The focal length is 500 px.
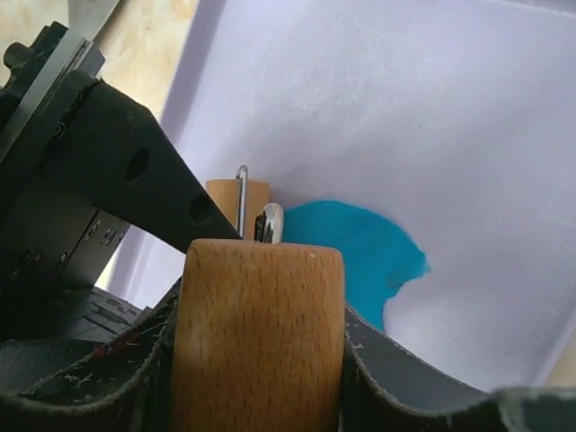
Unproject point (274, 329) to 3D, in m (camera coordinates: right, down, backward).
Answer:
(-0.002, 0.019, -0.083)

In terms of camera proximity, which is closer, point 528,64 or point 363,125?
point 528,64

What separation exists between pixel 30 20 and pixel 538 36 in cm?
35.4

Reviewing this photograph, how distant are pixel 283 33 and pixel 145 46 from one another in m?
0.10

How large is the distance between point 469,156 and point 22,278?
166mm

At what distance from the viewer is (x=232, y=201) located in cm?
22.2

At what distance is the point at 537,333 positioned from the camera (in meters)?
0.19

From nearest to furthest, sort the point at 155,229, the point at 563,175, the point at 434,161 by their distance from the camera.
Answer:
the point at 155,229
the point at 563,175
the point at 434,161

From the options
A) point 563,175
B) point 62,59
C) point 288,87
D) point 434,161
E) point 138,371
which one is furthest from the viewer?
point 288,87

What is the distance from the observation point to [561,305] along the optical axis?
0.18 metres

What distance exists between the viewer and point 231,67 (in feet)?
0.88

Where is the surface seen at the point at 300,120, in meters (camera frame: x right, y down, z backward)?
(0.006, -0.047, -0.245)

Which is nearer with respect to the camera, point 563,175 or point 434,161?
point 563,175

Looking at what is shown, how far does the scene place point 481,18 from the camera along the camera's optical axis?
201mm

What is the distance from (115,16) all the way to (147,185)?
0.26m

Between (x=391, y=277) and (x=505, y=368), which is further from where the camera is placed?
(x=391, y=277)

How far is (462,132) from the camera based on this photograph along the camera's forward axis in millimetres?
204

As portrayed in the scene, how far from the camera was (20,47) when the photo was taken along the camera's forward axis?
0.333ft

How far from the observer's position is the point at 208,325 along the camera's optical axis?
0.08 meters

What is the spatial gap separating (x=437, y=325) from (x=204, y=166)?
0.15 m

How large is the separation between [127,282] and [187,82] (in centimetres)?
12.7

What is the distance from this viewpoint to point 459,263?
0.20 m

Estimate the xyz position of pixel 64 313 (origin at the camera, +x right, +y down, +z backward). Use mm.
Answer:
(-61, 27, -134)
